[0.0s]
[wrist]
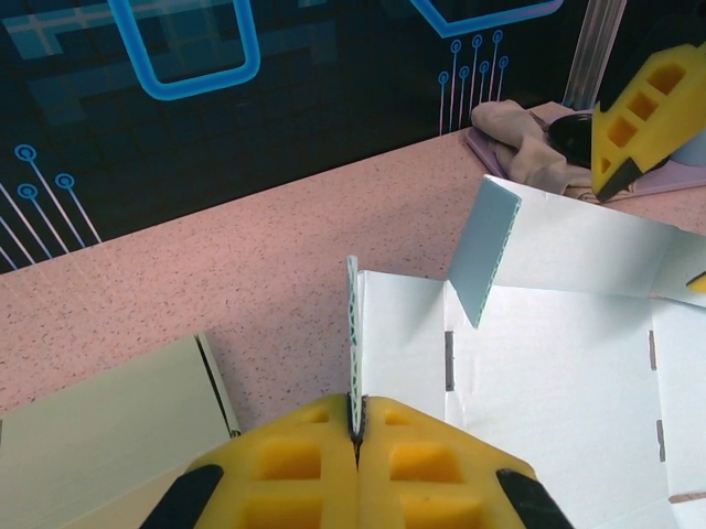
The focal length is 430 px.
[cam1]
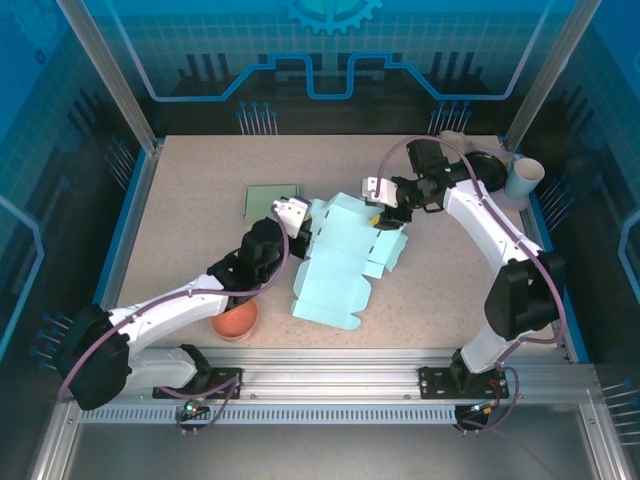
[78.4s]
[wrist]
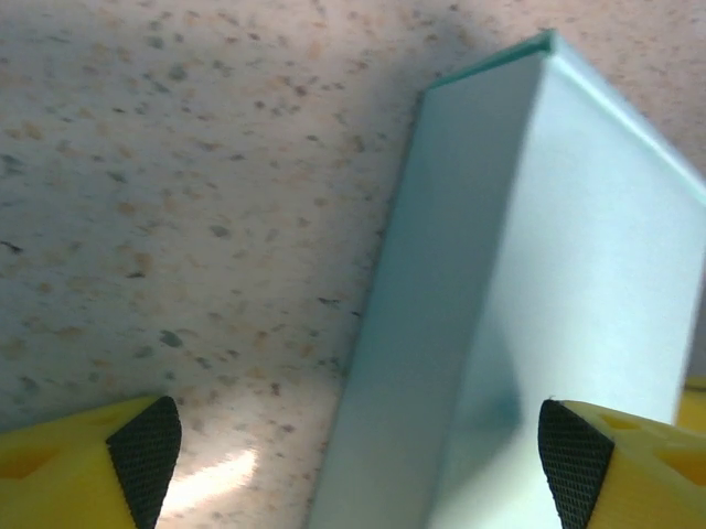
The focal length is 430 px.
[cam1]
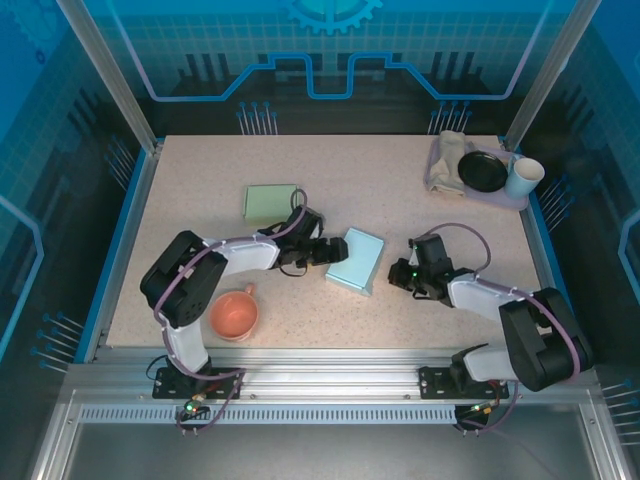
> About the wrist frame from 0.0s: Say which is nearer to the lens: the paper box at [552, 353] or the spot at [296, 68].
The paper box at [552, 353].
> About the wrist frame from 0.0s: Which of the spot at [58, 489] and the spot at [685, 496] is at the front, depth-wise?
The spot at [685, 496].
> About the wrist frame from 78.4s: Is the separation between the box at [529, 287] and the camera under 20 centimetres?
Yep.
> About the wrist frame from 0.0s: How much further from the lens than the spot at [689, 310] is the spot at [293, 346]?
About 15.0 centimetres.
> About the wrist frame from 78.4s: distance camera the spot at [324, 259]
About 11.4 centimetres.
